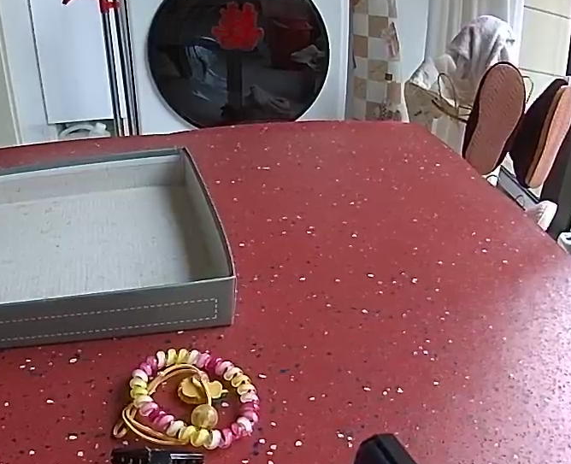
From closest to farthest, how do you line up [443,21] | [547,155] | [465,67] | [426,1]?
[547,155]
[465,67]
[443,21]
[426,1]

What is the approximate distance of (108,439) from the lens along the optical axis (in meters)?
0.24

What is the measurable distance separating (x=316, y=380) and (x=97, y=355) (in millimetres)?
128

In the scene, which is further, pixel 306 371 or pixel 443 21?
pixel 443 21

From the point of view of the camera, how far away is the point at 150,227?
1.346 ft

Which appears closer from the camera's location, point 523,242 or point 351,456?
point 351,456

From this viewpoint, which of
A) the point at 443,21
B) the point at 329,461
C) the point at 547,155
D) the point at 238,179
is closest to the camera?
the point at 329,461

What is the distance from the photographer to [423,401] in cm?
28.0

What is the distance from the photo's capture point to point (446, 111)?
113.4 centimetres

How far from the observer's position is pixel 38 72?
1301 mm

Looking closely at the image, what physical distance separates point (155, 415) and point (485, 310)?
24.1cm

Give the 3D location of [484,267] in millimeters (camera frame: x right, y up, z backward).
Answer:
(163, -23, -403)

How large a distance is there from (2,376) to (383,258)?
0.28 metres

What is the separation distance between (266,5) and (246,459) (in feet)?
4.23

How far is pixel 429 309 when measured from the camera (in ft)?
1.15

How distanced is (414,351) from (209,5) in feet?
3.95

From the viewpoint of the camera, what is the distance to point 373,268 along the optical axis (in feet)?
1.27

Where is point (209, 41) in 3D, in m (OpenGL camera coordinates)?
(-0.177, 0.510, -1.335)

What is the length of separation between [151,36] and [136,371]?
122.1cm

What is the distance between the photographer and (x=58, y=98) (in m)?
1.36

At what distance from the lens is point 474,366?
1.006 feet

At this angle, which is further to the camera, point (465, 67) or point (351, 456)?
point (465, 67)

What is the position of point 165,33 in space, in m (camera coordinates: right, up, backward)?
(-0.288, 0.529, -1.300)
